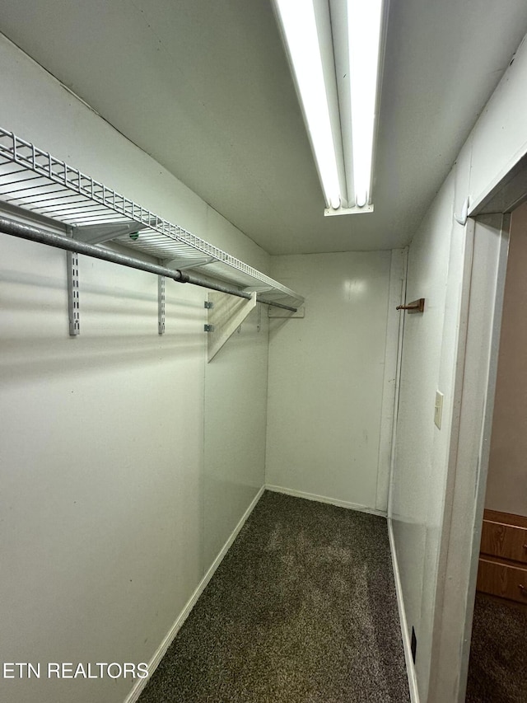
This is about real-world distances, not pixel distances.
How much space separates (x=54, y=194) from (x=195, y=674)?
211 centimetres

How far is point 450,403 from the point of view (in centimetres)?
103

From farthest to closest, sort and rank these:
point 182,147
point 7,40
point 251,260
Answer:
point 251,260 > point 182,147 > point 7,40

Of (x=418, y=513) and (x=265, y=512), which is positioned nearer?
(x=418, y=513)

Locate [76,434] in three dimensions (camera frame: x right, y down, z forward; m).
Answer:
(-0.65, 0.29, 0.97)

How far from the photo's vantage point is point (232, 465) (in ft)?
7.25

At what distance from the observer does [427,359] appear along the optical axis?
4.87ft

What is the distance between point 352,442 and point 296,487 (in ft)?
2.52

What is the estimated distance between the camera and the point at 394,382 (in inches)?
99.8

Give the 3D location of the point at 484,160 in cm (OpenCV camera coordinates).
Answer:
(69, -60, 88)

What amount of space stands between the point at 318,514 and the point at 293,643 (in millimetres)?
1147

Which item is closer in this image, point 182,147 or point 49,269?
point 49,269

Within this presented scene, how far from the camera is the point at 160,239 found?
1017 millimetres

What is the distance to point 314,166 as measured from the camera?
1.21 m

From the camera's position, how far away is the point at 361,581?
6.25ft

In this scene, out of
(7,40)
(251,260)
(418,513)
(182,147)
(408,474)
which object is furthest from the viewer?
(251,260)

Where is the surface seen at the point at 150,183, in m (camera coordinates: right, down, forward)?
(-0.50, -0.74, 1.23)

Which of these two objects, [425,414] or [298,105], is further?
[425,414]

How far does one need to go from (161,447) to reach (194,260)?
91 centimetres

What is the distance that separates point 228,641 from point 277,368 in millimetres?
1970

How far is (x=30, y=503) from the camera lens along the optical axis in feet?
2.76

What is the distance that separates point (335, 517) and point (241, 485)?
3.11 ft

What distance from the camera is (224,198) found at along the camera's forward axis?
1.58 metres
